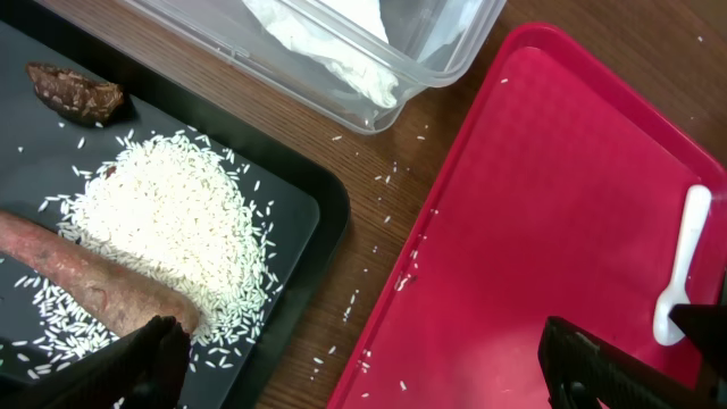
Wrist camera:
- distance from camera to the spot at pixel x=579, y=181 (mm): 319
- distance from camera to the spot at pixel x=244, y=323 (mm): 229
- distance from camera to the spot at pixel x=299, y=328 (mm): 240
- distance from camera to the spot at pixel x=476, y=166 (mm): 289
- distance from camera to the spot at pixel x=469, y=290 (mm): 278
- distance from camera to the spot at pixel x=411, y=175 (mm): 275
